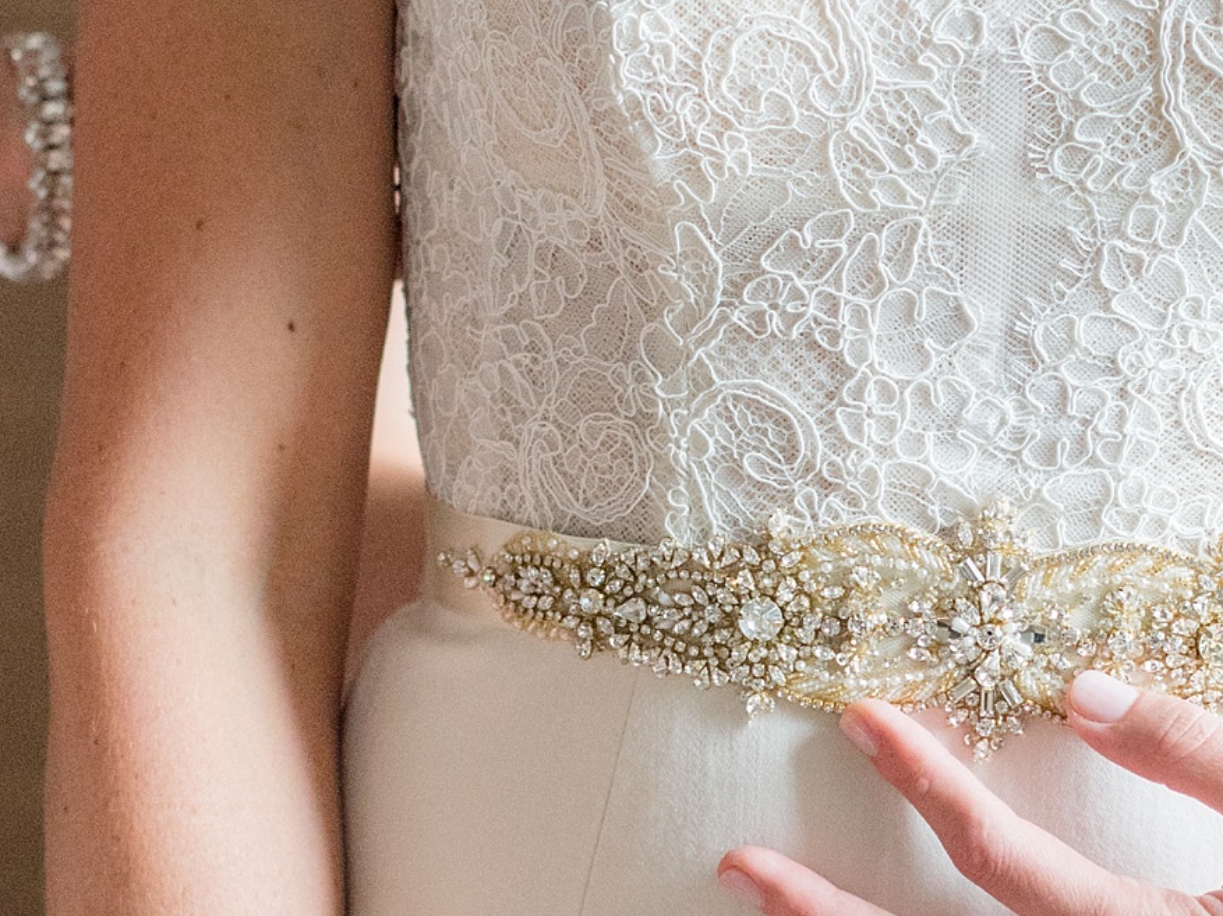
Prompt: what is the distance from camera to the silver bangle bracelet seen at (45, 156) minus the distance to the white lace bodice seen at (976, 95)
Report lengths in millimeters. Roughly is fine. Return JSON.
Response: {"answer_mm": 224}

Prompt: Estimate the distance that separates the white lace bodice seen at (976, 95) and the silver bangle bracelet seen at (45, 156). Report lengths in millimeters. Roughly is fine. Return JSON.
Response: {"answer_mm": 341}

Prompt: distance from camera to the gold fabric ribbon on belt seen at (965, 618)? Report lengths in millimeters. Roughly is fine. Return JSON.
Response: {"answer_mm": 949}

Prompt: How much distance lies between the spot at (484, 780) and the gold fabric ribbon on belt seen at (965, 618), point to point? Report lengths in millimeters. Roughly is fine. Return JSON.
Response: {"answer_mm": 123}

Prompt: camera to the spot at (1049, 227) distance pls
Report lengths in millimeters. Roughly is fine. Return JSON.
Response: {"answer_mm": 947}

Prompt: What's the distance between the spot at (1049, 227) and the spot at (1006, 142)? Report lengths in millimeters. Roughly is fine. Return JSON.
Response: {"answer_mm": 22}

Prompt: How far away does the spot at (484, 780) sit from the point where this was shot? Report lengths in millimeters. Roughly is fine. Return JSON.
Response: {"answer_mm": 980}

Prompt: How far away from the viewer does the spot at (378, 82) sit? Report lengths in millimeters. Roughly is fine. Return JSON.
Response: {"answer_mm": 976}

